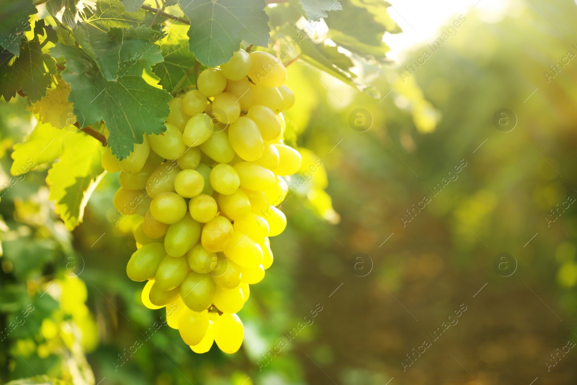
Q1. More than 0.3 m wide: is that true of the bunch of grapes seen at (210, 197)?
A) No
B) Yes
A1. A)

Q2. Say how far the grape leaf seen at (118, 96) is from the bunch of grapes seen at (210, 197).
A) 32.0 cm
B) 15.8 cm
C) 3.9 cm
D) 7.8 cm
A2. D)

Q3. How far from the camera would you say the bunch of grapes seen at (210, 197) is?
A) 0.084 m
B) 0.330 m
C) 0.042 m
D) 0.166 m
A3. B)

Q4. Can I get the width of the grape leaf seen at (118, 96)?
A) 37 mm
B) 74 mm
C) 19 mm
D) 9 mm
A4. B)

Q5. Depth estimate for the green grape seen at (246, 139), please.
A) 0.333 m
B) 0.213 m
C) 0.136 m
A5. A)

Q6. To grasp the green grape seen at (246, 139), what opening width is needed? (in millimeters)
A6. 18 mm.

